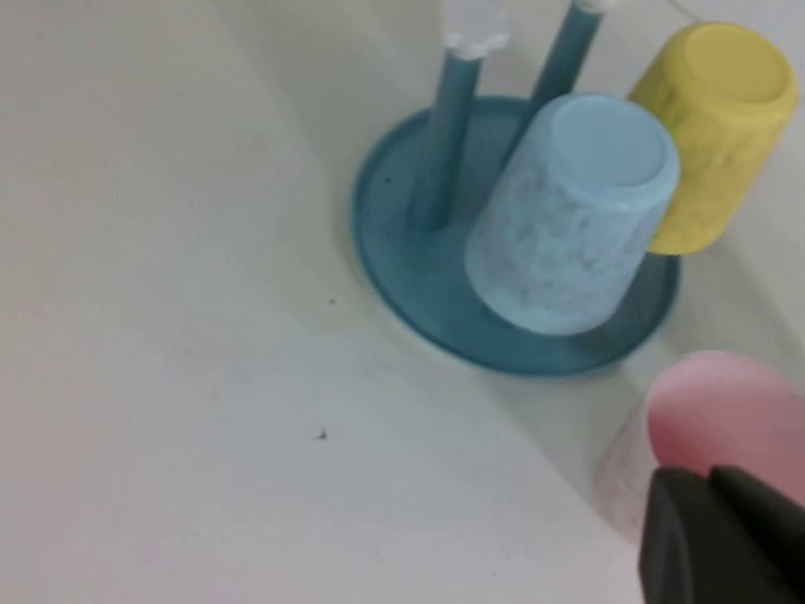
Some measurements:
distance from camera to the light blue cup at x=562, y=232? About 29.7 centimetres from the camera.
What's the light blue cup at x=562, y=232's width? Somewhere near 6.6 centimetres.
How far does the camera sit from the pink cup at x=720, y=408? Looks like 34.9 centimetres.
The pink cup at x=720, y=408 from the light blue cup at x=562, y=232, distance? approx 12.2 centimetres
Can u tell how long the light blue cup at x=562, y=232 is close to 10.6 centimetres
